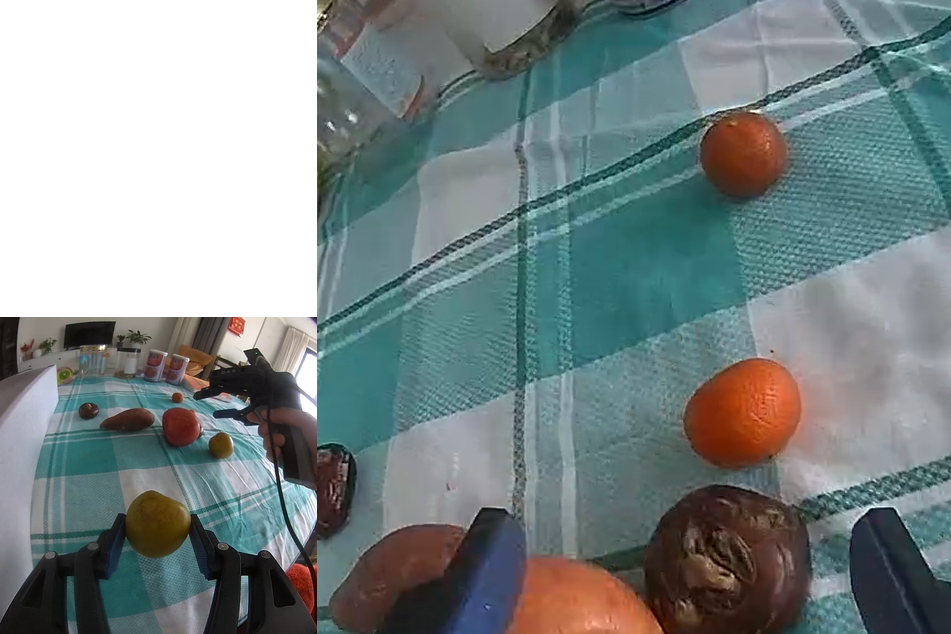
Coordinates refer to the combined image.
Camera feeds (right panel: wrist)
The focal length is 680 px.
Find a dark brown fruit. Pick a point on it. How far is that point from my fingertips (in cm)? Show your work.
Where the fingertips would meet: pixel (690, 534), depth ≈ 12.9 cm
Dark brown fruit: pixel (730, 571), depth ≈ 16.5 cm
Forward = object depth - fingertip depth = 16.5 - 12.9 = 3.6 cm
Right of the fingertips ≈ 1.0 cm
Down from the fingertips ≈ 2.0 cm
Total distance = √(forward² + right² + down²) = √(3.6² + 1.0² + 2.0²) = 4.2 cm
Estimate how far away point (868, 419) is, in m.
0.19
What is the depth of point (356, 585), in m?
0.21
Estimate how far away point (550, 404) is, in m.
0.25
